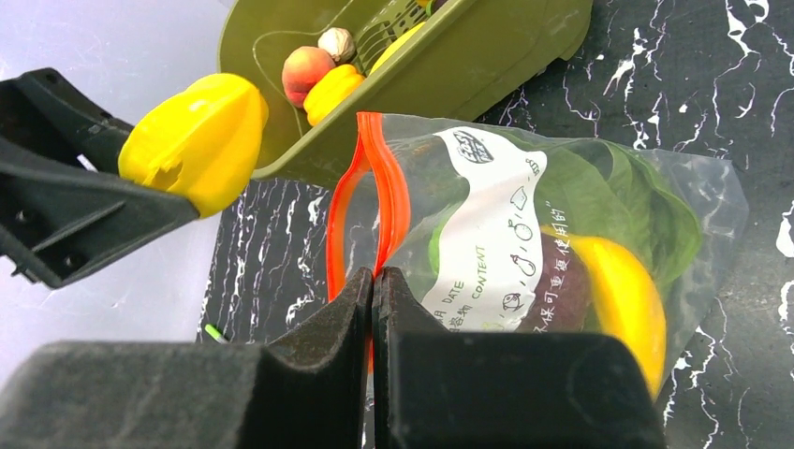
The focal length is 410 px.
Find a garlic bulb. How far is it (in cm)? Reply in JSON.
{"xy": [334, 42], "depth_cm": 53.1}
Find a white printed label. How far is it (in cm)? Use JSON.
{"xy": [480, 295], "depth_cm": 16.8}
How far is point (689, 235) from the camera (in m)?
0.30
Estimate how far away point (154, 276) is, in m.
0.69
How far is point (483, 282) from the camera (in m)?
0.17
